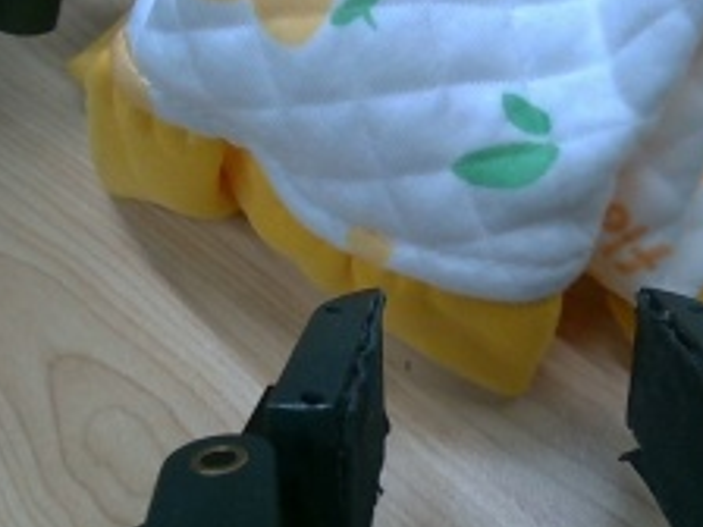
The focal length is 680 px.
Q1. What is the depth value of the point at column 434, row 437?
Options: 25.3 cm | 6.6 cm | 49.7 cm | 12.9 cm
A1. 12.9 cm

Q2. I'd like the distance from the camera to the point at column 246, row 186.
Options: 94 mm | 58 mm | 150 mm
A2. 150 mm

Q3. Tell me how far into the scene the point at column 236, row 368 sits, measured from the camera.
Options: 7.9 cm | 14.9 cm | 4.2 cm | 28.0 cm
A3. 14.9 cm

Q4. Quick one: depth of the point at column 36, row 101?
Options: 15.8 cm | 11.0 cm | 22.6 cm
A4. 22.6 cm

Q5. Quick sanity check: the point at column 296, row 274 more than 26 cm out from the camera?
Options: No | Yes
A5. No

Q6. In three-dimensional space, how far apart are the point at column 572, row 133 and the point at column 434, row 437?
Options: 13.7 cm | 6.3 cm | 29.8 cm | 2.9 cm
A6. 6.3 cm

